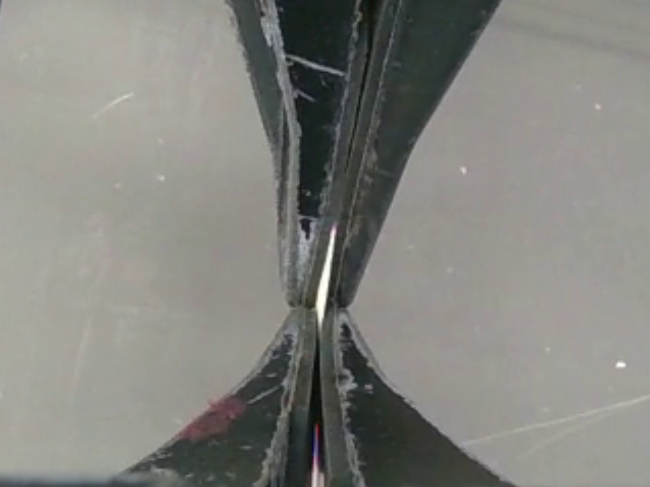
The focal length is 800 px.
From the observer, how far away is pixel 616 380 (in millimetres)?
507

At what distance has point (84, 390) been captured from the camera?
1.446 feet

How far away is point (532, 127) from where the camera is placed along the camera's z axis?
51.2 centimetres

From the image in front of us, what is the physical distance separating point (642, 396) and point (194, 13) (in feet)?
1.211

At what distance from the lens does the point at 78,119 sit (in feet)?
1.488

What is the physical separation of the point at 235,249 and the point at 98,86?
0.122 meters

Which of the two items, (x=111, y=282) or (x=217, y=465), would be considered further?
(x=111, y=282)

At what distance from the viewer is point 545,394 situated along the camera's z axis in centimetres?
49.6

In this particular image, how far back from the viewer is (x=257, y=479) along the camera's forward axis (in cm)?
7.9

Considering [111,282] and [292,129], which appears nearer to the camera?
[292,129]

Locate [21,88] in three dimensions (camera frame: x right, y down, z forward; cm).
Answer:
(-17.1, -8.7, 44.9)

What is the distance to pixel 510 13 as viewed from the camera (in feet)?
1.696

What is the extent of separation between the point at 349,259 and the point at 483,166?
380mm

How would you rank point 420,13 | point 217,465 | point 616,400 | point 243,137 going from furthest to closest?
point 616,400 → point 243,137 → point 420,13 → point 217,465

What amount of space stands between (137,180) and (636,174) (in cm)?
32.2

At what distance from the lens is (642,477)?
0.505 metres

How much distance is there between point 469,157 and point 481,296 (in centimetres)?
8.7

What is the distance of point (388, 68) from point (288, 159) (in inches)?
0.95

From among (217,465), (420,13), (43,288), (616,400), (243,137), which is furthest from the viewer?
(616,400)

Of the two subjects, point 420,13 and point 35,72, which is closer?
point 420,13

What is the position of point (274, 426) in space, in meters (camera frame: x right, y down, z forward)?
(-0.006, 0.022, 0.096)

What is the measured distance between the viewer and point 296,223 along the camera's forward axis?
135mm

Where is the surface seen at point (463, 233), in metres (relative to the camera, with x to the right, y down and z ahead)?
(0.086, -0.007, 0.495)
